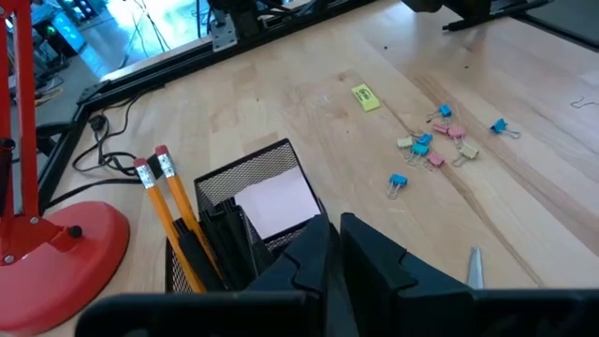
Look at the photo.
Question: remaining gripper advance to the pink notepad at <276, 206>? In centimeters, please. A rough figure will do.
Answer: About 18 cm

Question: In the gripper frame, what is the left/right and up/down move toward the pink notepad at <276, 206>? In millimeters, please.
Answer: Left: 36 mm, then down: 81 mm

